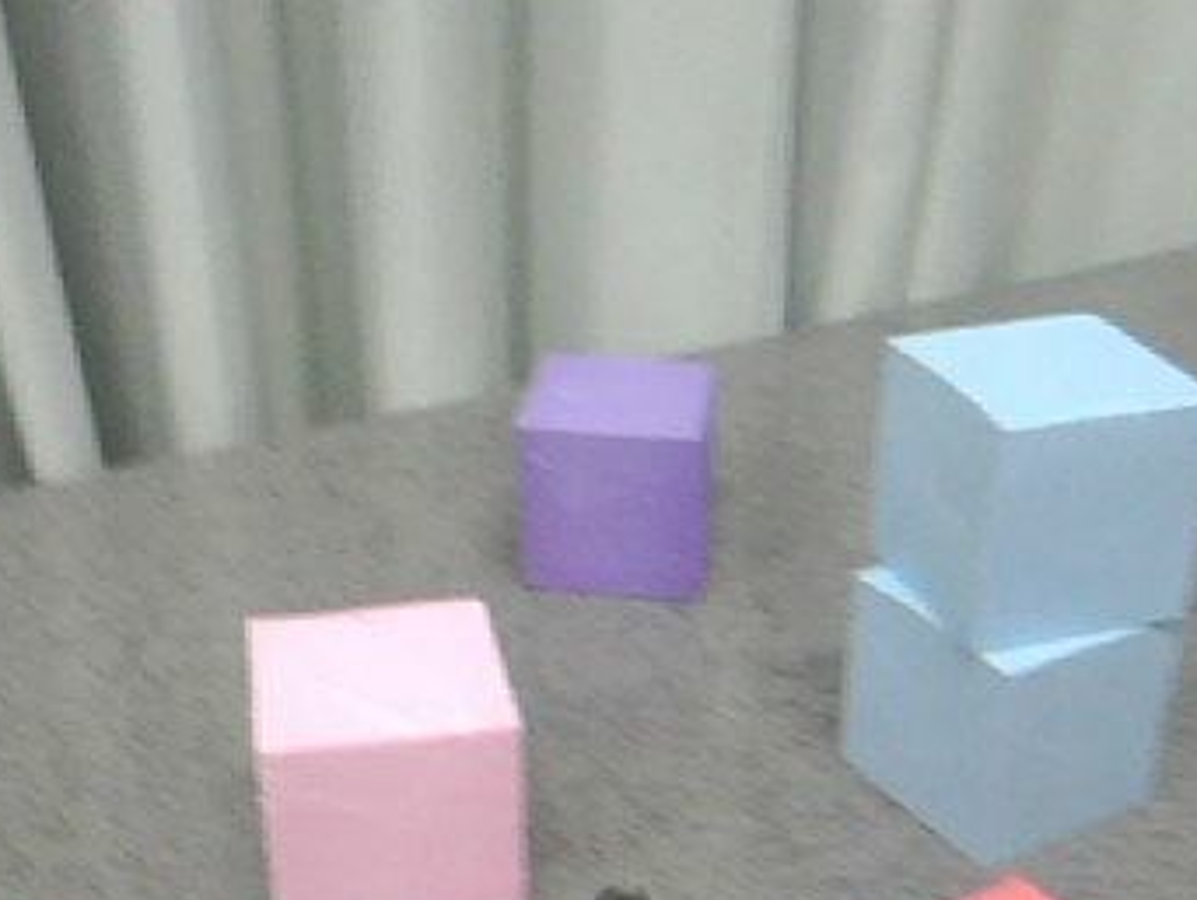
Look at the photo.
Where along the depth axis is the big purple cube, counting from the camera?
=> Roughly 21.3 inches.
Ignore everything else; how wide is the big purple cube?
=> Roughly 2.4 inches.
